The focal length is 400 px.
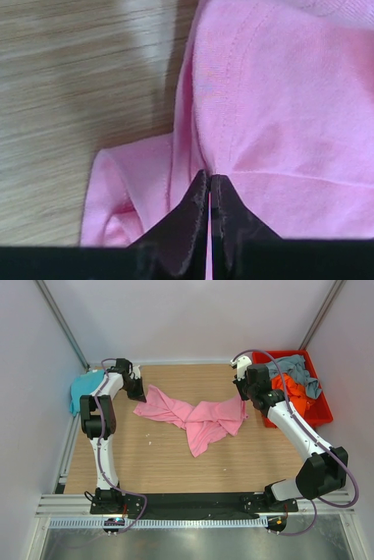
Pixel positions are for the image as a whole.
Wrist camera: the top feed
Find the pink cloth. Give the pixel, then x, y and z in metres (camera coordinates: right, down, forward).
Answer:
[322,108], at (0.058, -0.014, 0.167)

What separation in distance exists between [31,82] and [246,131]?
0.083 m

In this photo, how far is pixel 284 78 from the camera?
0.519 ft

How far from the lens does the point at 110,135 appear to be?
6.02 inches

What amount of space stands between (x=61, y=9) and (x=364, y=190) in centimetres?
15.8

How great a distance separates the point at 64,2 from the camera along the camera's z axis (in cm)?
12.6

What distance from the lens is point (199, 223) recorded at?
0.095m

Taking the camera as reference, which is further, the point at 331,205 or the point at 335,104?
the point at 331,205

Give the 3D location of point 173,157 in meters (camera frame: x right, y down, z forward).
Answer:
(-0.005, 0.007, 0.158)

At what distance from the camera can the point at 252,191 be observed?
7.02 inches

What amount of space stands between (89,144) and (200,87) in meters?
0.046

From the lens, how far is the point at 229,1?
0.419 ft

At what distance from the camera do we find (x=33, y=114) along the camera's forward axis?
5.52 inches

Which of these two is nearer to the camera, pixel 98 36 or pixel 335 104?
pixel 98 36

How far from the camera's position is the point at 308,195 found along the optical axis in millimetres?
186

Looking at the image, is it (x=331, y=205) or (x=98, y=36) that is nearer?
(x=98, y=36)

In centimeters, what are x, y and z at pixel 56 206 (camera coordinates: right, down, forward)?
(-5.0, 2.6, 16.0)
